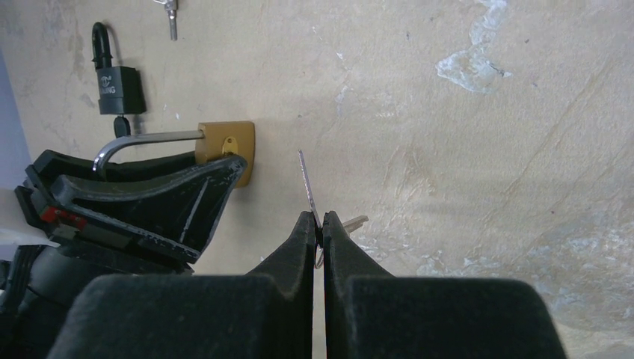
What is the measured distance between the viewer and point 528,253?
0.584 ft

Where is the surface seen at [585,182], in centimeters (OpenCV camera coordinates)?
(12.9, -0.1, 15.7)

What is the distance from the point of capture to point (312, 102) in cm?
23.3

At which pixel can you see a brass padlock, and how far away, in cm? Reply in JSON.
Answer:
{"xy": [226, 146], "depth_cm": 25.5}

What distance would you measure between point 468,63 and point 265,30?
148mm

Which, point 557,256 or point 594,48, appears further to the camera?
point 557,256

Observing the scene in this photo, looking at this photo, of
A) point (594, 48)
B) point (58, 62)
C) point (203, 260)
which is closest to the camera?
point (594, 48)

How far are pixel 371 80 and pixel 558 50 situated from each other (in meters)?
0.097

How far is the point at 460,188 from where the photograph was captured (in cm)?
19.1

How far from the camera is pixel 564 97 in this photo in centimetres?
15.4

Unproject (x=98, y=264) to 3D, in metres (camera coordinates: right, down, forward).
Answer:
(-0.129, 0.046, 0.184)

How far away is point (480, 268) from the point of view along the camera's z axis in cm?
19.4

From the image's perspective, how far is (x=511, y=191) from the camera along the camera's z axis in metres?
0.176

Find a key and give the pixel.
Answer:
(307,183)

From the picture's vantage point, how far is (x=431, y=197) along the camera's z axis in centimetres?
20.1

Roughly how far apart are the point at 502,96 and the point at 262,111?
0.556ft

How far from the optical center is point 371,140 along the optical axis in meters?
0.215

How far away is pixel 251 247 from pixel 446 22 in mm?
239

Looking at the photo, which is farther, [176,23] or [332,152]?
[176,23]
